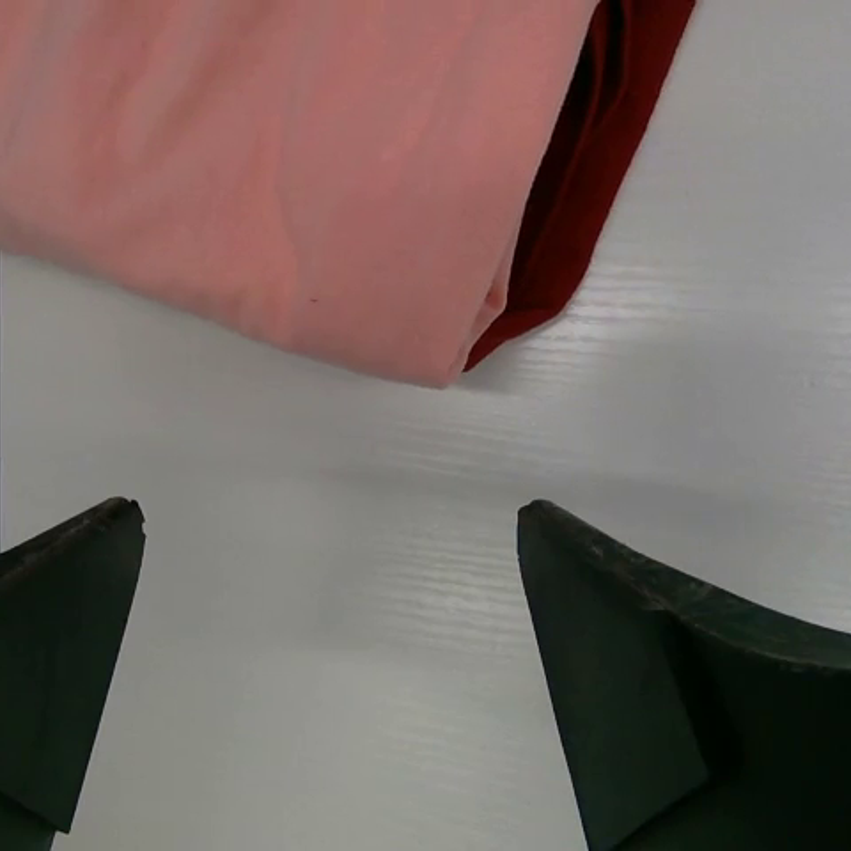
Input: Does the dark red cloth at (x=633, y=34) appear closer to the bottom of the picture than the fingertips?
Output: No.
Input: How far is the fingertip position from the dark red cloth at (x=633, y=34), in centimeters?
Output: Straight-line range from the fingertips to the dark red cloth at (x=633, y=34): 16.0 cm.
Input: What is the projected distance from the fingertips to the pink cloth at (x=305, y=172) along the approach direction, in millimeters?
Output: Counting only the direction the gripper points, the pink cloth at (x=305, y=172) is ahead of the jaw tips by 90 mm.
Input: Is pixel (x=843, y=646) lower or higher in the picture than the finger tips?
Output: In the picture, pixel (x=843, y=646) appears lower than the finger tips.
